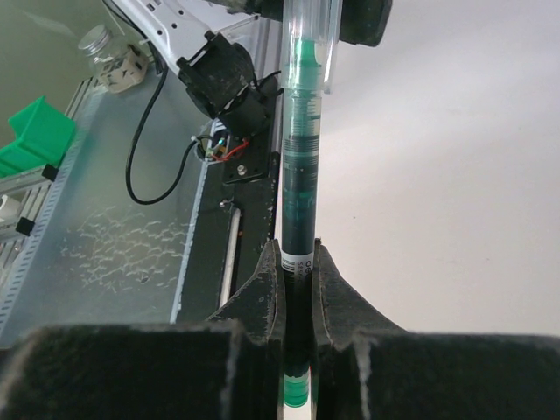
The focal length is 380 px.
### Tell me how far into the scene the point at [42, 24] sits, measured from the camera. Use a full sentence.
The point at [42, 24] is at a depth of 76.8 inches.

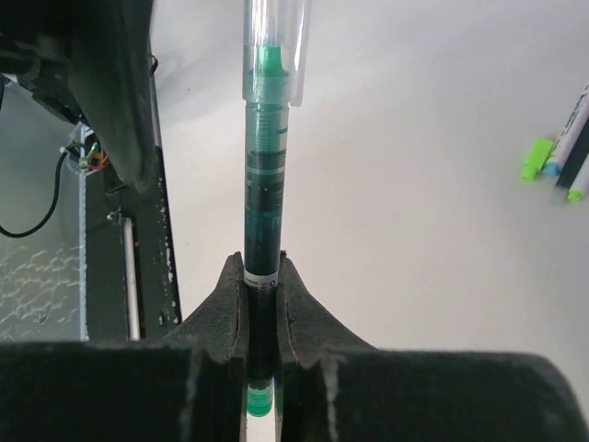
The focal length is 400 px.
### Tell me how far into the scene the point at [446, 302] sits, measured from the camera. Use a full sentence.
The point at [446, 302] is at a depth of 12.6 inches.

